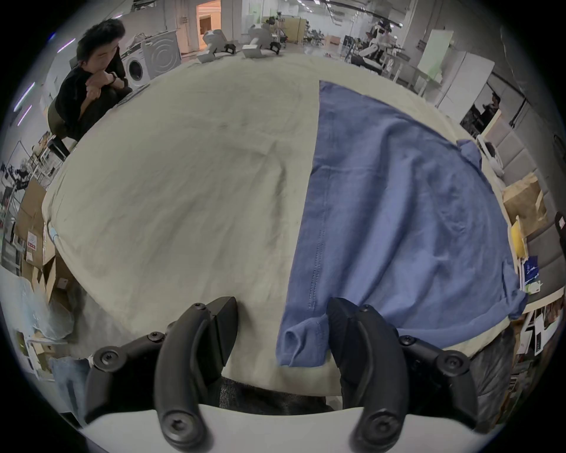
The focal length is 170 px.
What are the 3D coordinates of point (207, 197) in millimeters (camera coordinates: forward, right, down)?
(149, -73, -29)

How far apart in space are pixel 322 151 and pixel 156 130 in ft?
0.848

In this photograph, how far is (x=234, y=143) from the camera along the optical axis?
17.5 centimetres

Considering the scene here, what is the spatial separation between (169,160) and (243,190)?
11.0 cm

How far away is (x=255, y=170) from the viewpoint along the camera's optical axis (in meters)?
0.163

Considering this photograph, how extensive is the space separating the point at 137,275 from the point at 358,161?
0.269 metres

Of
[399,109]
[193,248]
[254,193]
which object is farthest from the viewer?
[399,109]

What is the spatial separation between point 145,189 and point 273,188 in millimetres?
148

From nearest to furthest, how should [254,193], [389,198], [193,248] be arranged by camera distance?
[193,248]
[254,193]
[389,198]

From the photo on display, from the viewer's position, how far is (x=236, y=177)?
15.8 centimetres

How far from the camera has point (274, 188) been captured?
0.157m

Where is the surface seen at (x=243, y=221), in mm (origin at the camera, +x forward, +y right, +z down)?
(144, -35, -5)

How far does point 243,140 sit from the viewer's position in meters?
0.178

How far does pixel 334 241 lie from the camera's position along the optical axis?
0.511 feet

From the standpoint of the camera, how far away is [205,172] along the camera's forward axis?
6.20 inches

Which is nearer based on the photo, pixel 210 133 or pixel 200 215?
pixel 200 215

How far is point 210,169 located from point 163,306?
141 mm

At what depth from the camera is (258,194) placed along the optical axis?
0.153m

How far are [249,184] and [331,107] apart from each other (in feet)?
0.671

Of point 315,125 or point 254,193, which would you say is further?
point 315,125

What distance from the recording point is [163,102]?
9.36 inches

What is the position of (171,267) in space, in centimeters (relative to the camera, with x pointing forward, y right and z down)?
(12.4, -9.8, 3.5)

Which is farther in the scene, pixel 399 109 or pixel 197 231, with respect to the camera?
pixel 399 109
